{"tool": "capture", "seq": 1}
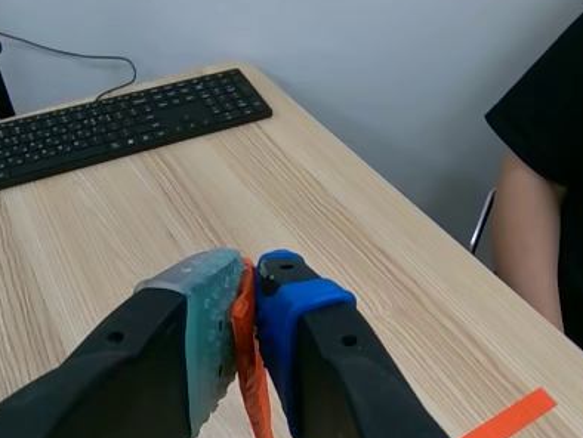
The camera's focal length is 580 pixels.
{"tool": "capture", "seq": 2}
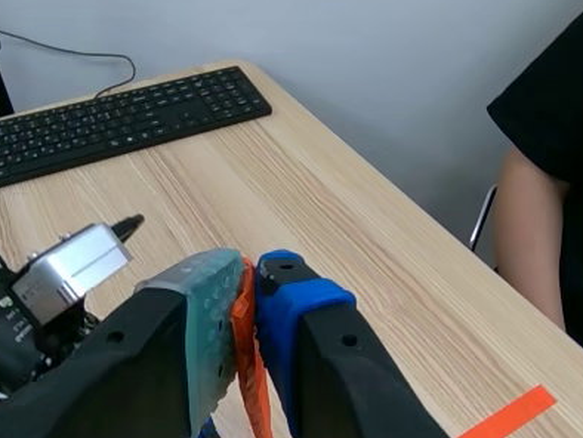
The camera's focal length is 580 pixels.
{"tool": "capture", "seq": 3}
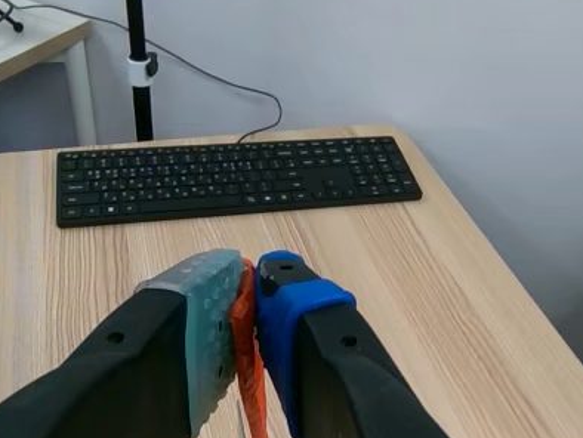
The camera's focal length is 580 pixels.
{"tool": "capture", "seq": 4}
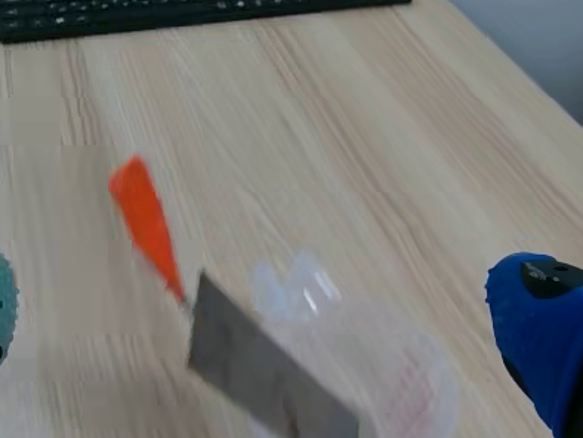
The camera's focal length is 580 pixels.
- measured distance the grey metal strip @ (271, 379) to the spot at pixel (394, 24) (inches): 18.6
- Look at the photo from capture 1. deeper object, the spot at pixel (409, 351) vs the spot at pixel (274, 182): spot at pixel (274, 182)
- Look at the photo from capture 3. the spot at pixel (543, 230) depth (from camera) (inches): 32.8
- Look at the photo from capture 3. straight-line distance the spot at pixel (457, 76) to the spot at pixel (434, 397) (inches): 17.5
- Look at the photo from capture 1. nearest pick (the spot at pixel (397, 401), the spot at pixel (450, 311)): spot at pixel (397, 401)
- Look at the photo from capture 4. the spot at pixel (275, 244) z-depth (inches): 16.0
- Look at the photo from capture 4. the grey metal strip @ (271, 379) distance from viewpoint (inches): 10.0
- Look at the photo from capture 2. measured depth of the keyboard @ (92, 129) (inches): 29.3
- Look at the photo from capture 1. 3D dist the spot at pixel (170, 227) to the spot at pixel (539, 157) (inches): 17.3
